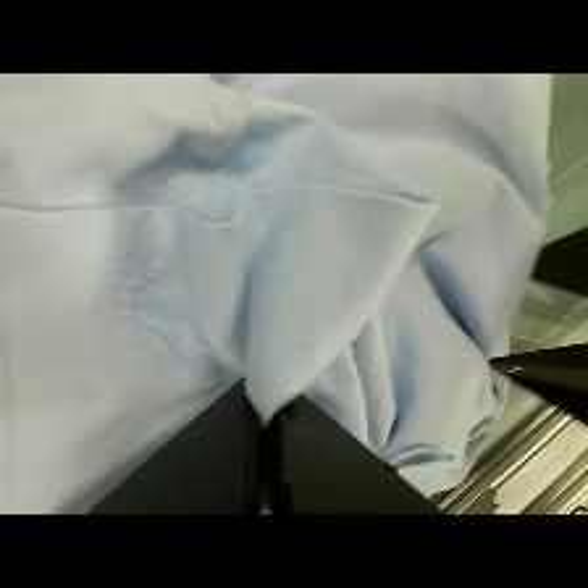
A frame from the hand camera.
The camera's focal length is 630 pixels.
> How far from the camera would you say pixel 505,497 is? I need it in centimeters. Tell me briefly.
About 45.8 centimeters from the camera.
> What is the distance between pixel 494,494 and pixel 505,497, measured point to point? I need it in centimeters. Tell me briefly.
Just about 1.7 centimeters.
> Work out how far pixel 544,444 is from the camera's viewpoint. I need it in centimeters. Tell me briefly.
It's roughly 45.4 centimeters from the lens.
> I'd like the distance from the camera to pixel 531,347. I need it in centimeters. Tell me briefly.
Around 38.4 centimeters.
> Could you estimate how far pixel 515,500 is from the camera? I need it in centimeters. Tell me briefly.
About 47.0 centimeters.
